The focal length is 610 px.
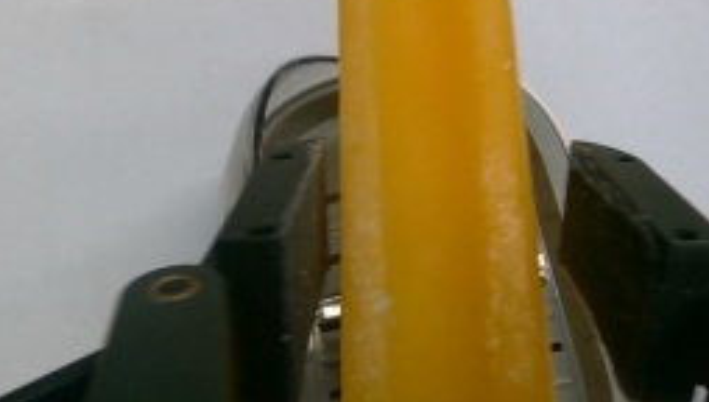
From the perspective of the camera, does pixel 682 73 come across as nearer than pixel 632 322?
No

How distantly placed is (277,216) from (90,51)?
0.152 meters

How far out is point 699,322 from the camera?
7.5 centimetres

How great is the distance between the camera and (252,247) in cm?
8.1

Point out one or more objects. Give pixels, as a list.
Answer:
- grooved sponge [439, 247]

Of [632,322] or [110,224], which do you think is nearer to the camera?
[632,322]

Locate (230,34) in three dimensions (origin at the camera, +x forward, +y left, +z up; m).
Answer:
(0.214, 0.042, 0.057)

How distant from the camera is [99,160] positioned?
0.195 metres

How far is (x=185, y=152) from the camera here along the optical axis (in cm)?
19.9

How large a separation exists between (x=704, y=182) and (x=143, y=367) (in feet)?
0.680

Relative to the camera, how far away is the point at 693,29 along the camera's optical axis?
0.230m

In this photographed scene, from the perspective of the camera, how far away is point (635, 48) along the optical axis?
0.737 feet

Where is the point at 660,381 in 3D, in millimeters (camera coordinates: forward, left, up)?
(78, -41, -24)

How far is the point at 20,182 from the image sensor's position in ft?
0.630

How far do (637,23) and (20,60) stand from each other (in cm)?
22.1

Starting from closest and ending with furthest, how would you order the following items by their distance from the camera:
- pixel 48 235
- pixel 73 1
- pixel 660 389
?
pixel 660 389, pixel 48 235, pixel 73 1

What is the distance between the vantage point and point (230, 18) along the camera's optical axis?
0.216m

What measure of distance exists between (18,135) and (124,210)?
4.2cm
